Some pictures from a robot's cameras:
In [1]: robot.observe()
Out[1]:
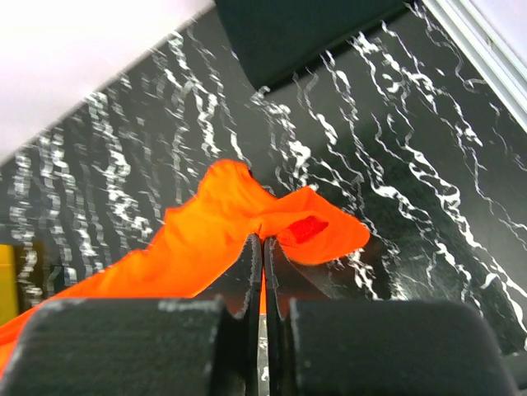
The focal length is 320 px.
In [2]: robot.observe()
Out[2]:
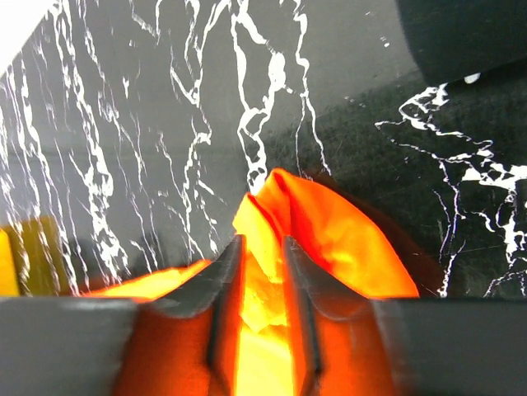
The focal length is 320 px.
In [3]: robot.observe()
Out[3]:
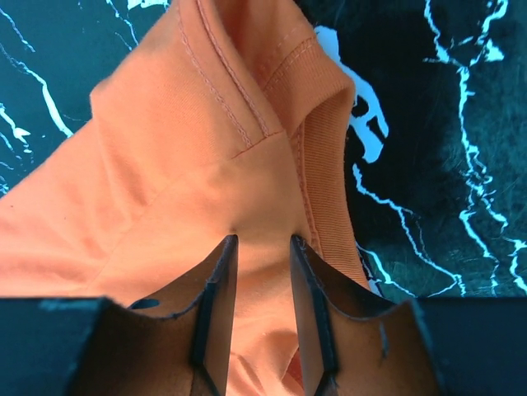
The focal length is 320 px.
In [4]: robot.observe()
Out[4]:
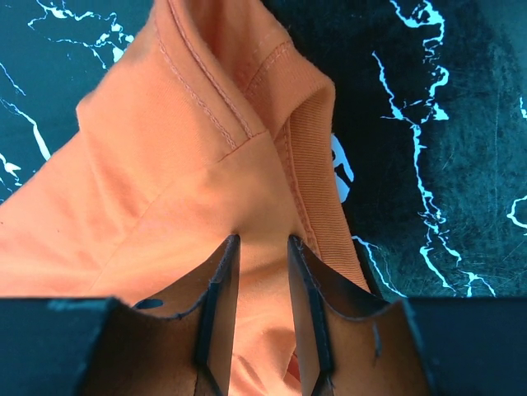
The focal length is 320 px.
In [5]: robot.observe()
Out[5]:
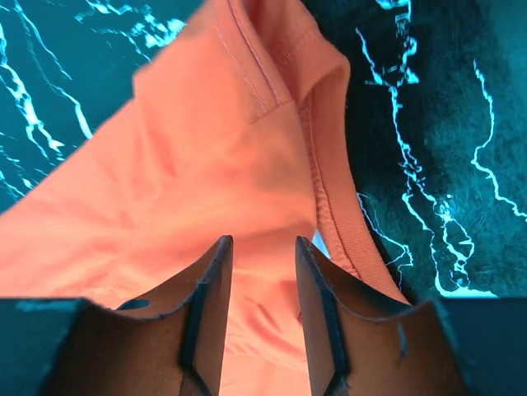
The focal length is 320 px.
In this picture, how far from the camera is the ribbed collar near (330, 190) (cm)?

about 16.4 centimeters

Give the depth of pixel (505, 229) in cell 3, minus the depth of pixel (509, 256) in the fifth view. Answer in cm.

-3.6 centimeters

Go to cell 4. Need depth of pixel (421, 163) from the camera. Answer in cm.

about 12.0 centimeters

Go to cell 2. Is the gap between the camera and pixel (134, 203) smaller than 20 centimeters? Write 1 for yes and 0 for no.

0

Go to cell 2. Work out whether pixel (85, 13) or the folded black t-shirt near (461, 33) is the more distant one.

pixel (85, 13)

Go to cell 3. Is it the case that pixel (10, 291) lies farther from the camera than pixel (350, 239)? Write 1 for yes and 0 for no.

1

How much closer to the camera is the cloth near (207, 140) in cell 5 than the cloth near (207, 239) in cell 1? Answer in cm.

31.7 centimeters

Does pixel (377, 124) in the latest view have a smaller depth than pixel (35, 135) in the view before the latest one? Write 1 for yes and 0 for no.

1

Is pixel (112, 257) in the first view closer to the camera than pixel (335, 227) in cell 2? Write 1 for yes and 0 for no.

0

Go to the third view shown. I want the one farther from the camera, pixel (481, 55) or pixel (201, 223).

pixel (201, 223)

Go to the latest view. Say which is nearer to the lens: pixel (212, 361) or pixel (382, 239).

pixel (212, 361)

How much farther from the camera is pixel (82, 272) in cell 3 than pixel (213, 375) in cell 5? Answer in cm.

10.1 centimeters

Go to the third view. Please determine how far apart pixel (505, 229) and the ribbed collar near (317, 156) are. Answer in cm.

about 7.4 centimeters

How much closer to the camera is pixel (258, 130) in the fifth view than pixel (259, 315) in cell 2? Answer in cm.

2.8 centimeters

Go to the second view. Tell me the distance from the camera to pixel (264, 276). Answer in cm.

about 17.6 centimeters

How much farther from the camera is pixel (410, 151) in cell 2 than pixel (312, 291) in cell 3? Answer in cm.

7.2 centimeters

